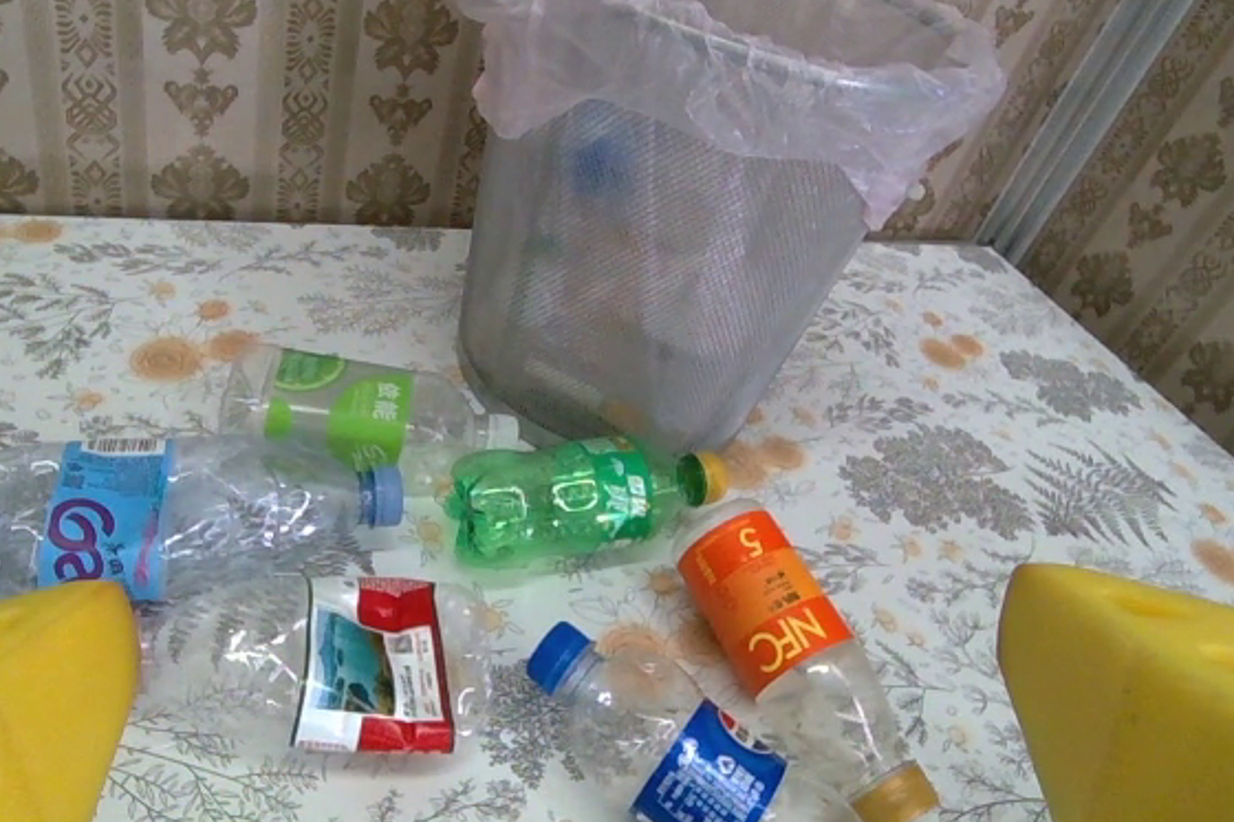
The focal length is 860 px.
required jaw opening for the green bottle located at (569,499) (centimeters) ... 5.8
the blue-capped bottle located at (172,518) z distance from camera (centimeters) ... 38.4
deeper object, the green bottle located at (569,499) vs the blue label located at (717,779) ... green bottle
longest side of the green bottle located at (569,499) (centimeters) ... 16.0
